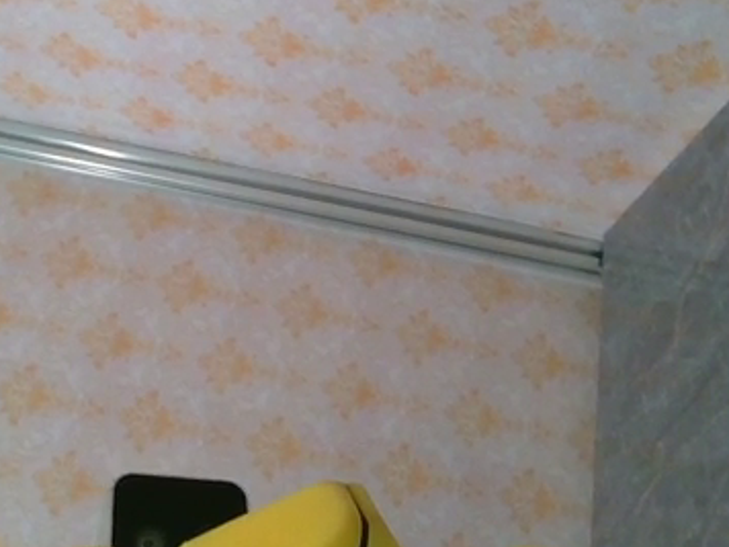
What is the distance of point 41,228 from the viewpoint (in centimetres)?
80.9

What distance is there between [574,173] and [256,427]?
38.1 cm

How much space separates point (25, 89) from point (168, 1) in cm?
22.9

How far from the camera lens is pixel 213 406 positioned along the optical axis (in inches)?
29.95

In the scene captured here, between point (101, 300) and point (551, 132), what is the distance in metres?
0.458

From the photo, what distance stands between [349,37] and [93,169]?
34.1cm

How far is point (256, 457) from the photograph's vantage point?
74.7 cm

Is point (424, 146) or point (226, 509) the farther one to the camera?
point (424, 146)

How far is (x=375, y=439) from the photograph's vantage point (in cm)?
77.1

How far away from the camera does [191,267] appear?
81.5 cm

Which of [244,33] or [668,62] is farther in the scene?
[244,33]

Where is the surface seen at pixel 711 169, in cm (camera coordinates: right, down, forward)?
(25.7, -7.8, 61.3)

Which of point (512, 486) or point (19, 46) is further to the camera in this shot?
point (512, 486)

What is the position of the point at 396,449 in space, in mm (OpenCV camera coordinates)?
(29, 169, 770)

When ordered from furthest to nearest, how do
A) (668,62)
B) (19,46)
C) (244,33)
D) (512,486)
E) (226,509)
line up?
(512,486), (19,46), (244,33), (668,62), (226,509)

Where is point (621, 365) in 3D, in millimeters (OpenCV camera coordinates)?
(220, 80, 704)

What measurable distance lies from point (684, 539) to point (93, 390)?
521 millimetres

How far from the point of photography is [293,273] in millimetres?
828

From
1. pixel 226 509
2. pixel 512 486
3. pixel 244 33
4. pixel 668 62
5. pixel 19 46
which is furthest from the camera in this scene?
pixel 512 486

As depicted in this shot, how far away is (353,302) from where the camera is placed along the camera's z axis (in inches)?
32.48

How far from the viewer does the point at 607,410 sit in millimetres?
713

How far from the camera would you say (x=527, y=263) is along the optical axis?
855 mm

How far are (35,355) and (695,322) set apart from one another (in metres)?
0.582
